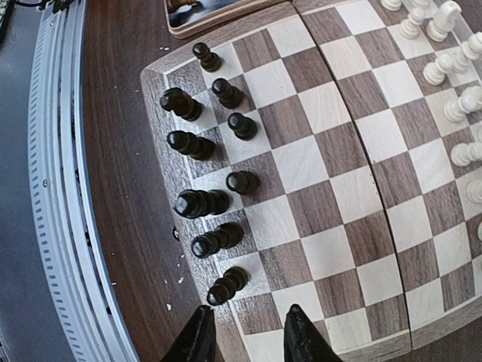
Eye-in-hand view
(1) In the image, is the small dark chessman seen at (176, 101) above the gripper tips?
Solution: Yes.
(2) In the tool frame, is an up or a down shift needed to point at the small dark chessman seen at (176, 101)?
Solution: Move the gripper up.
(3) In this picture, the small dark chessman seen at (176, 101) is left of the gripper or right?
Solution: Left, as far as I can tell.
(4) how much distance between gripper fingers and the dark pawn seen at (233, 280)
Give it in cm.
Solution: 6.6 cm.
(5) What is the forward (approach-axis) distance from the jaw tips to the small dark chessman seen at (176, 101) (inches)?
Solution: 3.8 in more.
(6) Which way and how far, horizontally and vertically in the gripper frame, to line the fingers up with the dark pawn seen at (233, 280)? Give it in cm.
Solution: It's 0.9 cm to the left and 3.6 cm down in the gripper's frame.
